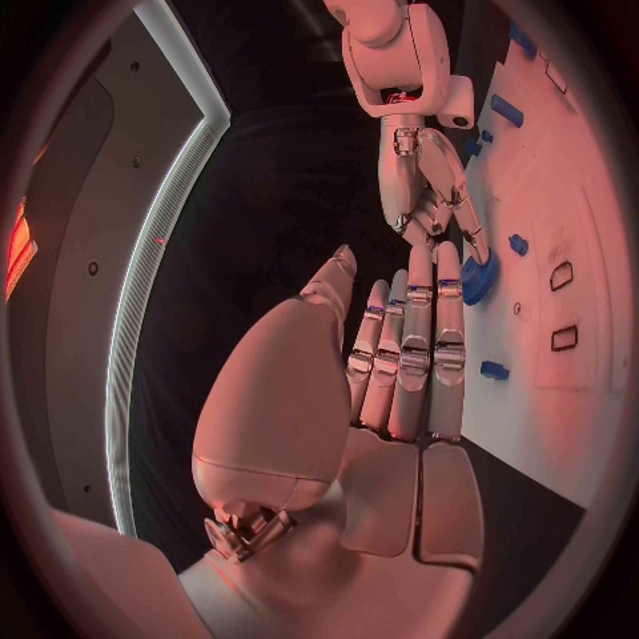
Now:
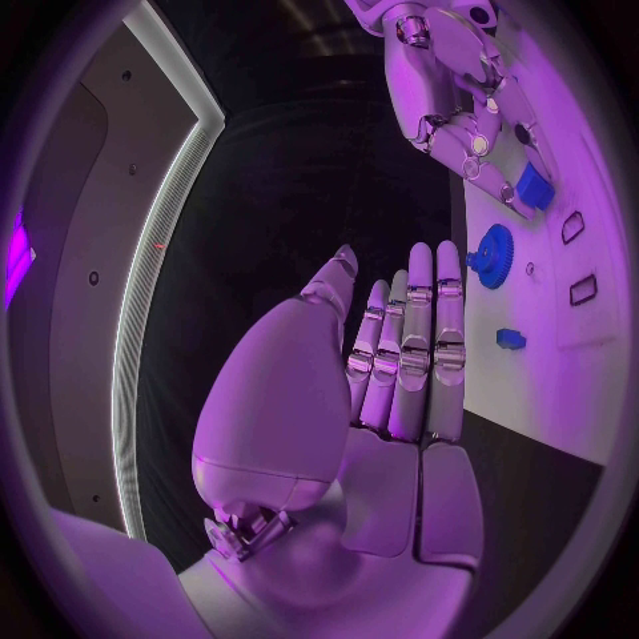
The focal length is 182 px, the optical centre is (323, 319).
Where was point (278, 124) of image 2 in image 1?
[283, 127]
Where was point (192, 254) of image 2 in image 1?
[192, 252]
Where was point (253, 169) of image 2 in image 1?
[256, 171]
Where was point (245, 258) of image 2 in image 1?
[245, 260]
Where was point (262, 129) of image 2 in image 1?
[267, 131]
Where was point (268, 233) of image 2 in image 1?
[268, 236]
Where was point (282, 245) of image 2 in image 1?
[283, 249]
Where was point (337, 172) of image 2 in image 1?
[339, 180]
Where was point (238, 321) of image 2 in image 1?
[236, 322]
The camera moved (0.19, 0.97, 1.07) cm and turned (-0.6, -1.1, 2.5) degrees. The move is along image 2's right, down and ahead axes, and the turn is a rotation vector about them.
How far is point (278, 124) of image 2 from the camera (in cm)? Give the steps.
Same point in image 1: (283, 127)
Lens distortion: too large to triangulate
Estimated depth: about 80.3 cm
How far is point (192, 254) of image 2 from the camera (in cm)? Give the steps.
Same point in image 1: (192, 252)
Lens distortion: too large to triangulate
Estimated depth: about 82.4 cm
